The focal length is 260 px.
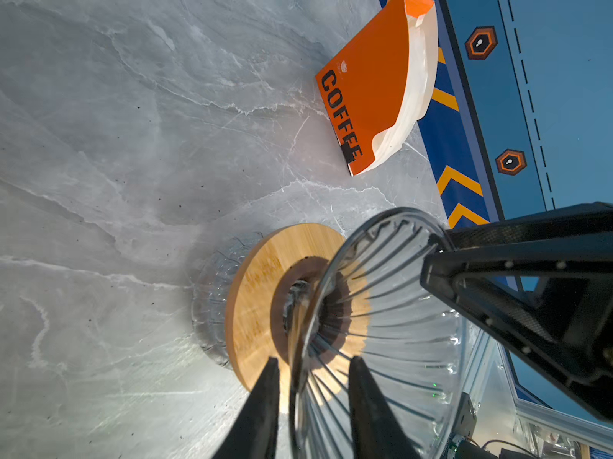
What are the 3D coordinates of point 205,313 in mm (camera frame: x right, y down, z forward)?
(-84, 65, 220)

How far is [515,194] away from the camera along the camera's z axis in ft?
1.540

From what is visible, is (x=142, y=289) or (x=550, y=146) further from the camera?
(x=550, y=146)

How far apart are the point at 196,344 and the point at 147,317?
0.140 ft

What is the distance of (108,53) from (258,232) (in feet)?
0.559

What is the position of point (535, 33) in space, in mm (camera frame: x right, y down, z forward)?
(342, -274, 366)

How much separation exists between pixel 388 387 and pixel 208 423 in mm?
157

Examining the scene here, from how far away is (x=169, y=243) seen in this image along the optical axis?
0.208 m

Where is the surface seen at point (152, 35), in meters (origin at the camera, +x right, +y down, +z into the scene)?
(-0.125, -0.148, 0.212)

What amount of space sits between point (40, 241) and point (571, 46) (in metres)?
0.626

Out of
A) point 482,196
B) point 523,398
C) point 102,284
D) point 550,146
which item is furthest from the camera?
point 523,398

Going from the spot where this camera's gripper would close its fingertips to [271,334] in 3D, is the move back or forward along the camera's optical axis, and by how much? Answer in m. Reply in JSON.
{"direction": "forward", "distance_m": 0.041}

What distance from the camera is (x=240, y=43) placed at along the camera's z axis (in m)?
0.258

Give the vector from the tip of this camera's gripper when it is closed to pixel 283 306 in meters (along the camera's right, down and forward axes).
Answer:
(-0.015, -0.010, 0.046)

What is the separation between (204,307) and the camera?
22.0 cm

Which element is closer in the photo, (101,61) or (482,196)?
(101,61)

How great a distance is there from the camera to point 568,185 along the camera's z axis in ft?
1.360

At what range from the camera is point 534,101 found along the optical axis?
39.8cm

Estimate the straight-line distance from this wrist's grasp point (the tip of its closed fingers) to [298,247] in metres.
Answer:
0.069

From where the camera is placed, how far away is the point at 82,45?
18.4 centimetres

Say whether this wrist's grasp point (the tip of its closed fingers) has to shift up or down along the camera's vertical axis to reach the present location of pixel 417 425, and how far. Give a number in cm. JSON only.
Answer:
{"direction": "down", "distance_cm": 5.0}

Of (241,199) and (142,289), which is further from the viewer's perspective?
(241,199)

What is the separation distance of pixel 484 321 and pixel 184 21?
11.94 inches

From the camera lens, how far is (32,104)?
0.549 ft

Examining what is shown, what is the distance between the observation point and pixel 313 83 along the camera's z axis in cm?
31.5

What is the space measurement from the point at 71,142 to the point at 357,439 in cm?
22.8

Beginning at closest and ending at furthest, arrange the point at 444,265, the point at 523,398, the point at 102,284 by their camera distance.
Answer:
the point at 444,265, the point at 102,284, the point at 523,398
